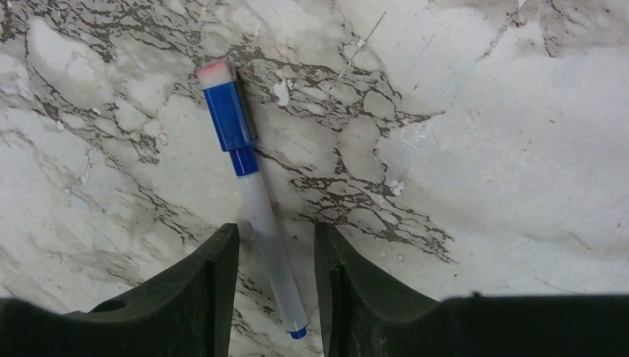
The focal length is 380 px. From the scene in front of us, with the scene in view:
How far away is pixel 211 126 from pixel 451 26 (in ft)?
0.303

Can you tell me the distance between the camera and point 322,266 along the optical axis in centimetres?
12.4

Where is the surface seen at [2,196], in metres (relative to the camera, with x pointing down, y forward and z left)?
(0.008, 0.157, 0.135)

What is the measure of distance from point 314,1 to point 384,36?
27 mm

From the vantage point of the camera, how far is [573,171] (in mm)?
141

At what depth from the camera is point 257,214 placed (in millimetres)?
145

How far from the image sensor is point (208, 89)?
128 millimetres

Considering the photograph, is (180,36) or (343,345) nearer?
(343,345)

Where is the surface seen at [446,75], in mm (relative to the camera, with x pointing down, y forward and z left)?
(-36, 136, -46)

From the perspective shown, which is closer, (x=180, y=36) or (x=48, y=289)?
(x=180, y=36)

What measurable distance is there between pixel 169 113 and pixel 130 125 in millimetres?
17

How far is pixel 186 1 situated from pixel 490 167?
0.410ft

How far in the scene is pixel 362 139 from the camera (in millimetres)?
143

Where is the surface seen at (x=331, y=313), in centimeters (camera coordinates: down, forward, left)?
(3.5, 10.0, -0.4)

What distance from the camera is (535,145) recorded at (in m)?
0.140

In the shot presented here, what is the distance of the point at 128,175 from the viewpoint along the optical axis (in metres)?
0.151

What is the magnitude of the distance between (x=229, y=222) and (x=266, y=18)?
0.079 metres

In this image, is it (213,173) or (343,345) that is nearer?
(343,345)

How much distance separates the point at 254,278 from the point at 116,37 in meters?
0.108

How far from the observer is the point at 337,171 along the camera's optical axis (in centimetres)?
14.6

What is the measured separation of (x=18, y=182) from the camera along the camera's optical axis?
0.508ft

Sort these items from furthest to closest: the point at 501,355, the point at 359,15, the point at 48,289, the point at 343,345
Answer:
the point at 48,289 → the point at 359,15 → the point at 343,345 → the point at 501,355

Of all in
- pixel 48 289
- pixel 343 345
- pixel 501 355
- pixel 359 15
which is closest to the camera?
pixel 501 355
